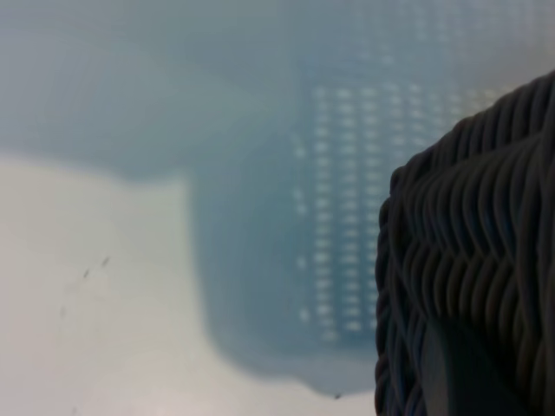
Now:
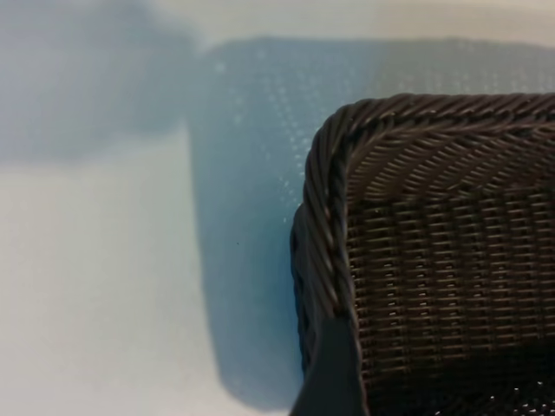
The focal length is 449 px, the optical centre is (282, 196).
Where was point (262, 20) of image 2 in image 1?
out of view
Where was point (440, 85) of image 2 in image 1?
out of view
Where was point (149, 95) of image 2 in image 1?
out of view
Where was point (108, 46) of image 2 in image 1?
out of view
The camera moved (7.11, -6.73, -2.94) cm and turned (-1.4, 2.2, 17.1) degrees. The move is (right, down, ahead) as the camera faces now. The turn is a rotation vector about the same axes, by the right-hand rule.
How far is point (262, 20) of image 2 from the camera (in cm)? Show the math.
Match in image 1: out of view, so can't triangulate
Depth by eye ≈ 23.4 cm
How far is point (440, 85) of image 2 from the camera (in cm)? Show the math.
Match in image 1: out of view, so can't triangulate
Depth by eye ≈ 26.9 cm
